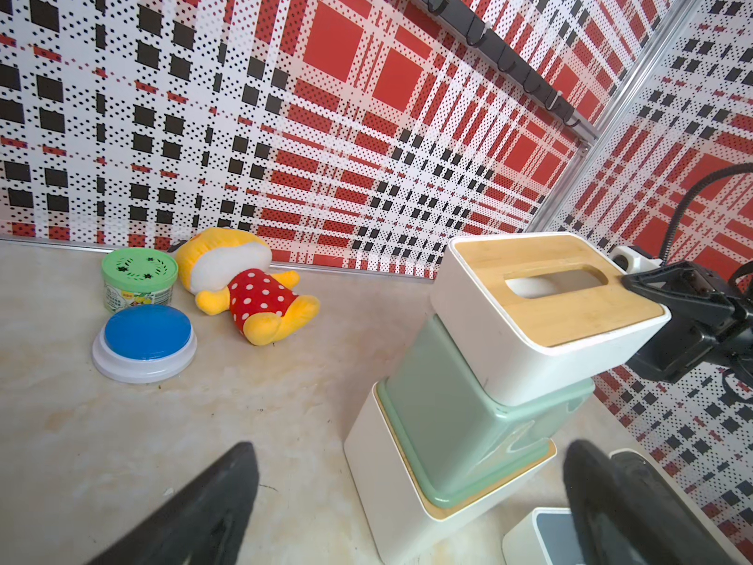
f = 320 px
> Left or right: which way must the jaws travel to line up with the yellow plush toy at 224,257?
left
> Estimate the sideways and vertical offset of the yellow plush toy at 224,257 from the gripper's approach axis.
left 243 millimetres / down 76 millimetres
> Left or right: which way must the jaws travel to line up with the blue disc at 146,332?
left
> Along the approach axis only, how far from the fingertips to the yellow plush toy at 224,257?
320 millimetres
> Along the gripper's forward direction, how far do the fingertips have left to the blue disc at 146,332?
212 millimetres
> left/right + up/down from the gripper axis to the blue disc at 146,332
left 278 millimetres / down 109 millimetres
